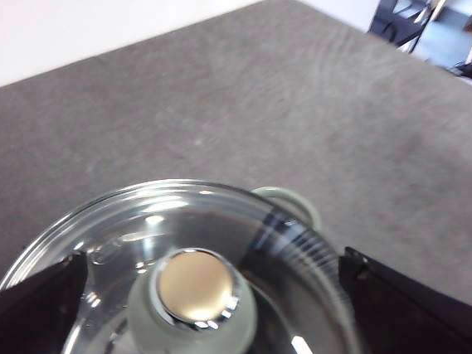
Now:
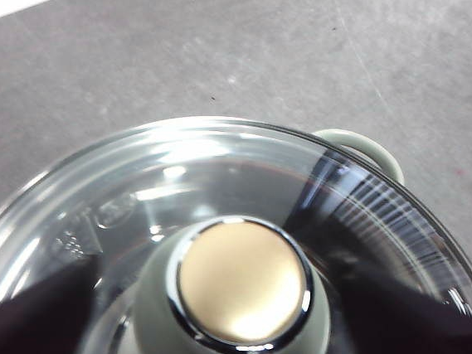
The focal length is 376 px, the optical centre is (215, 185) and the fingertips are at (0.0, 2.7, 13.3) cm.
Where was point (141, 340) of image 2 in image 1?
[133, 330]
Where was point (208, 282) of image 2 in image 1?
[177, 289]
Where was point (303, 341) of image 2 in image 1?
[234, 326]
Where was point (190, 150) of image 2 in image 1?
[164, 204]
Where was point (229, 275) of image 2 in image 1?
[190, 285]
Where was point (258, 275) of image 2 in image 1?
[208, 284]
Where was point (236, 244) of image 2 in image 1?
[195, 267]
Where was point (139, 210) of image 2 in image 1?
[125, 250]
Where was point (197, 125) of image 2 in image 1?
[168, 185]
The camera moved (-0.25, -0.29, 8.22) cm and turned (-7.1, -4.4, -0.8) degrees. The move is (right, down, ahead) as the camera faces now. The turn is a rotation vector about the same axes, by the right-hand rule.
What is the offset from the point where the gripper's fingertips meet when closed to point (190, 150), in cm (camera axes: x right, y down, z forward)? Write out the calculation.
Match in image 1: (164, 204)
Lens distortion: small
Corrected for the turn = (164, 204) rotated by (7.1, 4.4, 0.8) degrees = (193, 157)
Shift in y = 157 - 150 = 7 px, too small to triangulate
Depth by eye ≈ 22.4 cm
Right of the camera = (x - centre x) · depth / focal length = (190 - 215) · 22.4 / 376 = -1.5 cm
Down from the camera = (y - centre y) · depth / focal length = (150 - 185) · 22.4 / 376 = -2.1 cm
Offset = (right, down, depth) - fingertips = (-1.5, -2.1, 22.4) - (0.0, 2.7, 13.3) = (-1.5, -4.8, 9.1) cm
If I closed now, would that point be between the fingertips? no
